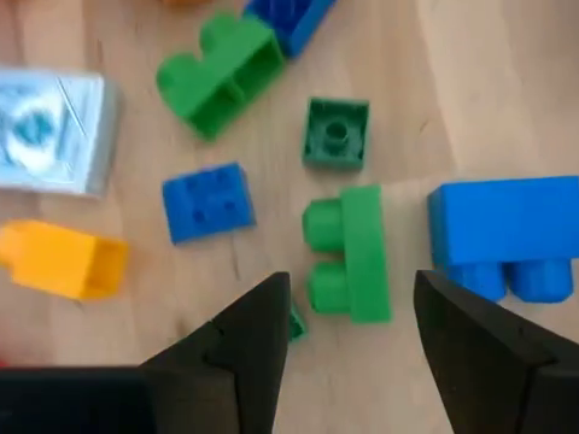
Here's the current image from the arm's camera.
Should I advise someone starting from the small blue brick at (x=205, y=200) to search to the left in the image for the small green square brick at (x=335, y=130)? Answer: no
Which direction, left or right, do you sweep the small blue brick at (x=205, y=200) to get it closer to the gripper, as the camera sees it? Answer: right
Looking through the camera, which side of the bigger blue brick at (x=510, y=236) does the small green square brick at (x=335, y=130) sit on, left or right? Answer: left
